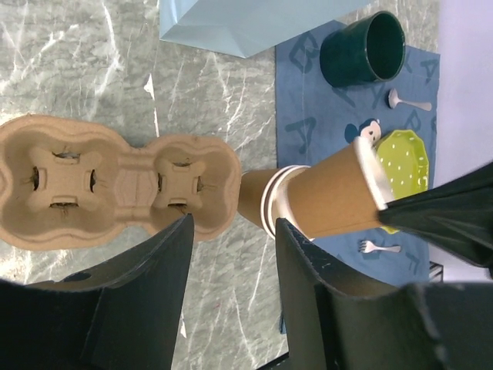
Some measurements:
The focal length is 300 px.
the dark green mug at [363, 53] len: 0.116 m
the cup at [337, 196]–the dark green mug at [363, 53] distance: 0.228 m
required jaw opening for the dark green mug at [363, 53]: 0.080 m
